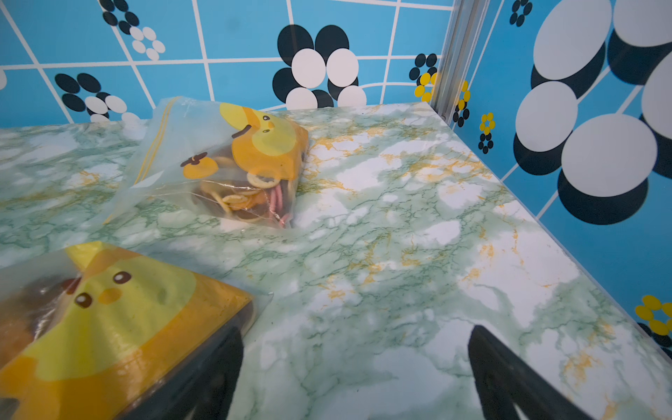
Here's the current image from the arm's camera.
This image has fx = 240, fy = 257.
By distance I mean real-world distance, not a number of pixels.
Can you estimate how far point (333, 387) is from point (541, 16)?
Approx. 17.2 inches

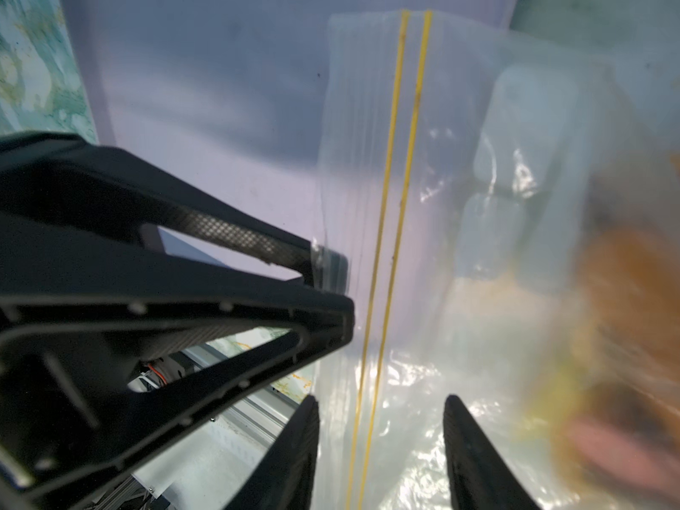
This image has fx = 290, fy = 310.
Can you estimate how far point (536, 41) is from point (90, 177)?
Approx. 5.7 inches

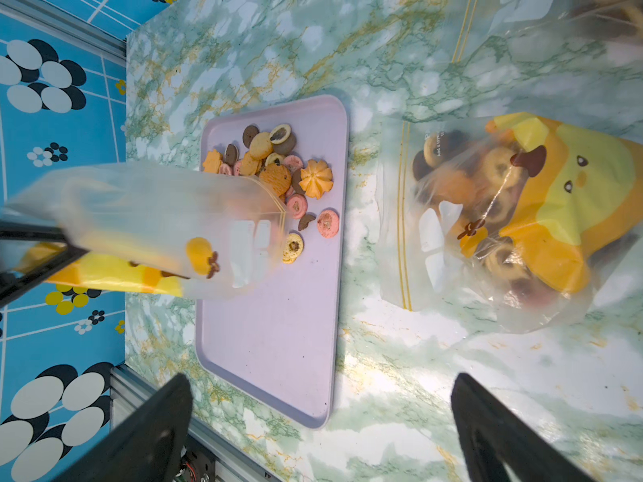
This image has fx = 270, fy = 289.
Can you estimate how far point (368, 18) is from point (162, 337)?
Approx. 23.6 inches

